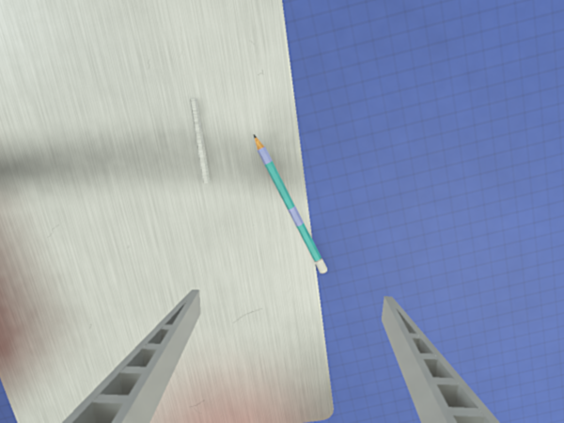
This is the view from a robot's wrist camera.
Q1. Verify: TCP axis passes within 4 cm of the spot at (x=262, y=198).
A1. Yes

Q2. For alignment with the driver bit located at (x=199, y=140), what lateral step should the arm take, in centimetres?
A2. 7.7 cm to the left

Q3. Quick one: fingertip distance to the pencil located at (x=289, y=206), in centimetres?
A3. About 14.0 cm

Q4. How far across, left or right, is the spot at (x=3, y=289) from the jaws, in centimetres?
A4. 26.3 cm to the left

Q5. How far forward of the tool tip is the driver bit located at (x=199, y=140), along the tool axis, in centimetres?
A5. About 14.2 cm

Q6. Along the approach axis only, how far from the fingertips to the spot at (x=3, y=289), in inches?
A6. About 5.3 in

